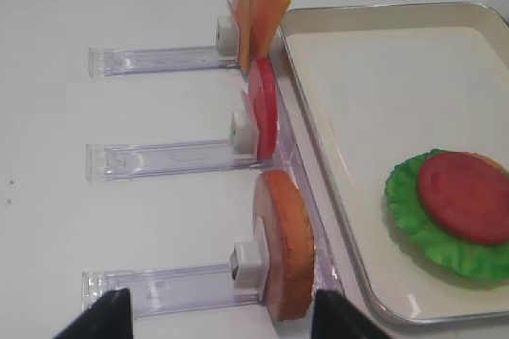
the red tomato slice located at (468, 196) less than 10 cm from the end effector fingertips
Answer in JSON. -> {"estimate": false}
